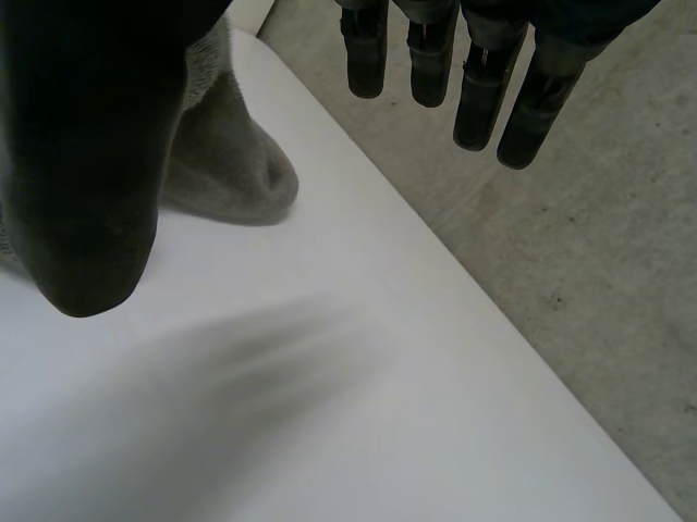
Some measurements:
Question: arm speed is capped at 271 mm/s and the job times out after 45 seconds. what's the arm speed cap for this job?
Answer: 271 mm/s

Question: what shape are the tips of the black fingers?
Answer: the tips are rounded.

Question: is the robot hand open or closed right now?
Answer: it's open, with the fingers held out straight.

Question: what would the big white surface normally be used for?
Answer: it looks like a tabletop, so it's for putting things on.

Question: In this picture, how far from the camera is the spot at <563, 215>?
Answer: It's about 24.0 in away.

